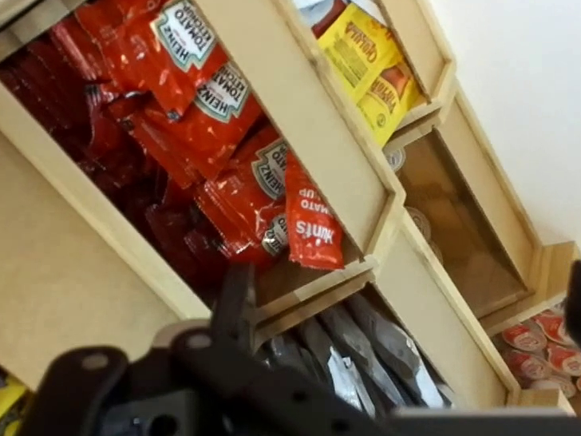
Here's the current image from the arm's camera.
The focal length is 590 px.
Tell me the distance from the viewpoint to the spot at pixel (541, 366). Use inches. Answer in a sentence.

Seen from the camera, the spot at pixel (541, 366) lies at a depth of 19.9 inches.

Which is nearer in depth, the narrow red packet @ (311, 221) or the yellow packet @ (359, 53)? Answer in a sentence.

Looking at the narrow red packet @ (311, 221) and the yellow packet @ (359, 53), the camera sits closer to the narrow red packet.

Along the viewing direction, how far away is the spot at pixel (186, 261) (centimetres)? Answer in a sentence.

From the lens, the spot at pixel (186, 261) is about 29.2 centimetres away.

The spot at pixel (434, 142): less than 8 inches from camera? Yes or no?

No.

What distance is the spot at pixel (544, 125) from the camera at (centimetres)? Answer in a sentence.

The z-distance from the camera to the spot at pixel (544, 125) is 37.4 centimetres.

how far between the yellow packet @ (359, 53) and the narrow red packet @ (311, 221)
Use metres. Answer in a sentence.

Taking depth into account, the yellow packet @ (359, 53) and the narrow red packet @ (311, 221) are 0.109 metres apart.

